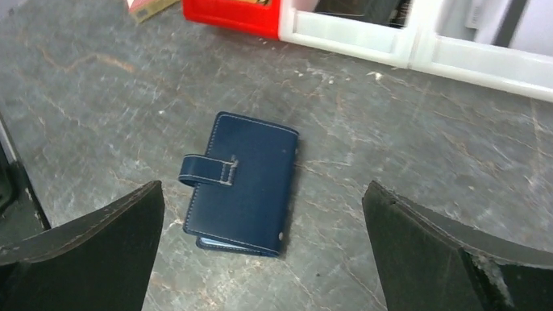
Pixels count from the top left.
**How much lateral travel brings the tool tip in line with the strap at x=203, y=169 in cm? A rough figure will do.**
Left: 5 centimeters

**would 3.6 centimeters of forward travel leave the gripper short of the dark navy folding card holder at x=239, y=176
Return a boolean.**
True

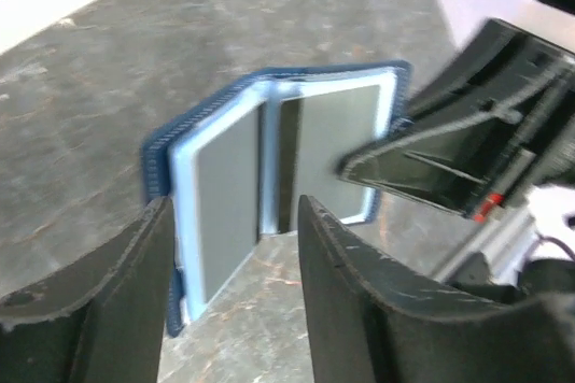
**would 2 centimeters of forward travel leave the gripper short of the card holder at x=248, y=153
Return a boolean.**
True

